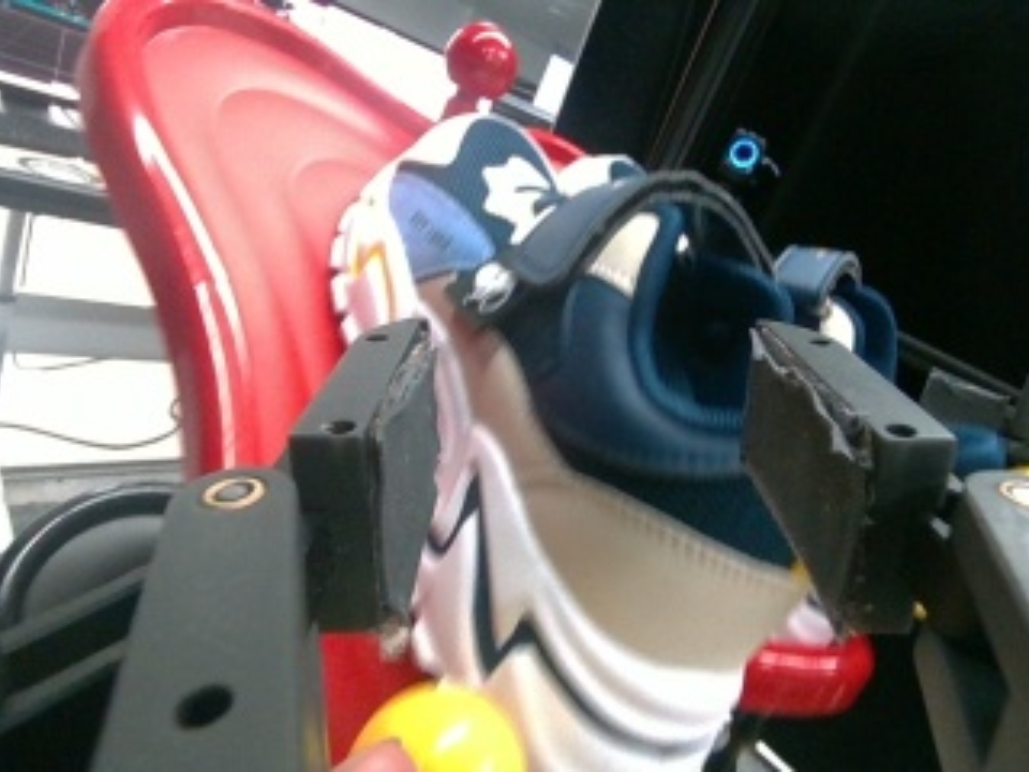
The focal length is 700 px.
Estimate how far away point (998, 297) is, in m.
1.144
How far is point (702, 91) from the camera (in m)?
1.427
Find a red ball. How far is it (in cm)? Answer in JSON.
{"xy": [480, 56], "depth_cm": 30.1}
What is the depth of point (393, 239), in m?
0.210
